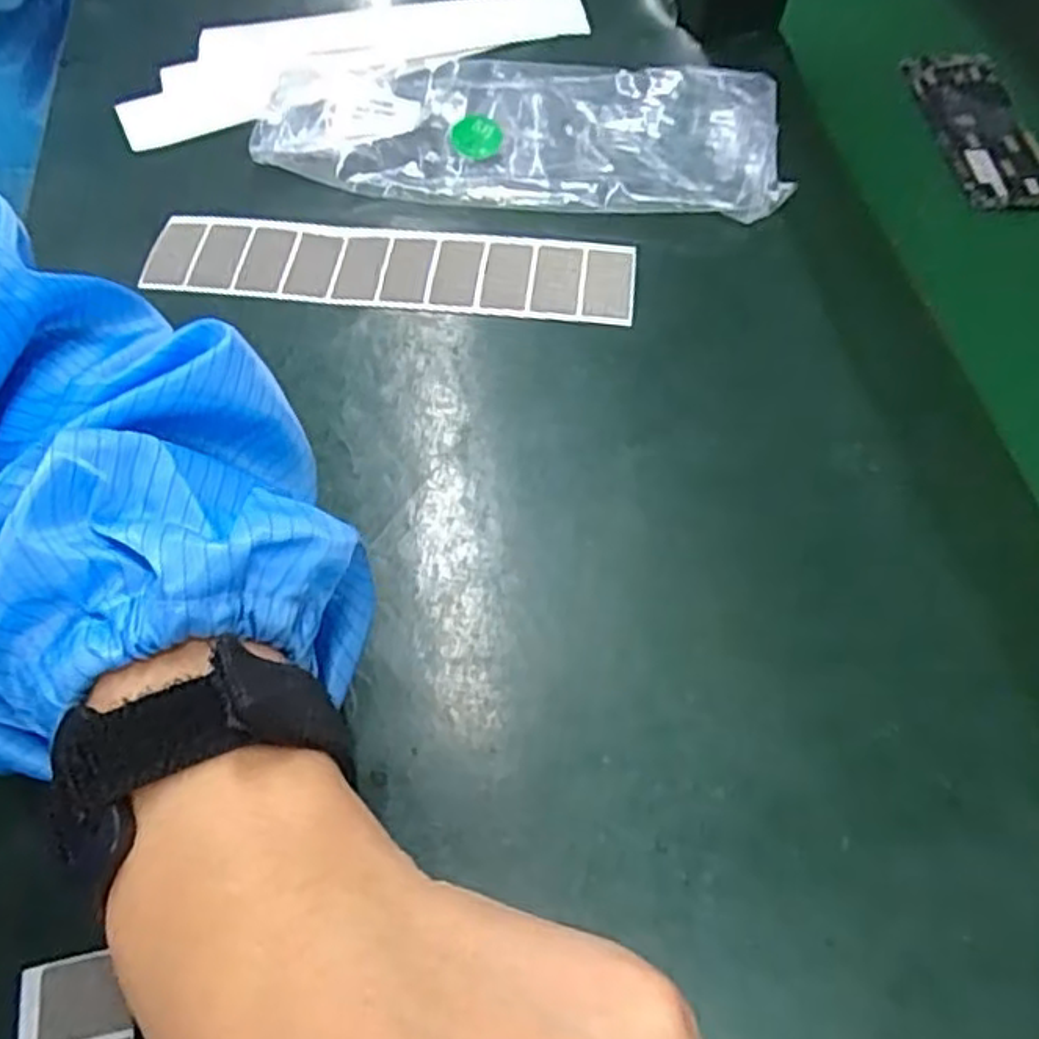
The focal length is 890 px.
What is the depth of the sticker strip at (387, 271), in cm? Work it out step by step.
Edge pixels: (148, 252), (636, 288)
True span ≈ 21.7 cm
Span in pixels = √((636 − 148)² + (288 − 252)²) = 489 px
Distance from the camera = focal length × true span / span in pixels = 890 × 21.7 / 489 = 39.5 cm
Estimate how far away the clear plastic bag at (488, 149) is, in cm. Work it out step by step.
Edge pixels: (251, 129), (777, 163)
True span ≈ 25.5 cm
Span in pixels = √((777 − 251)² + (163 − 129)²) = 527 px
Distance from the camera = focal length × true span / span in pixels = 890 × 25.5 / 527 = 43.1 cm
